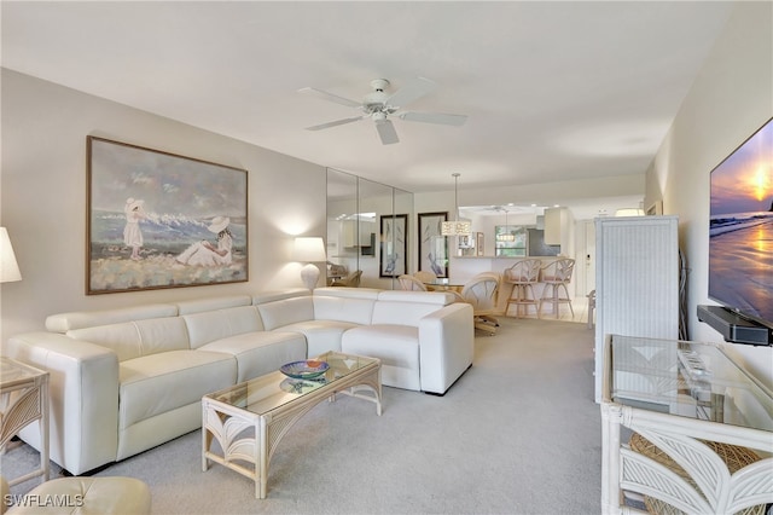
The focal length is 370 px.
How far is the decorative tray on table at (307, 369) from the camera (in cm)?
243.6
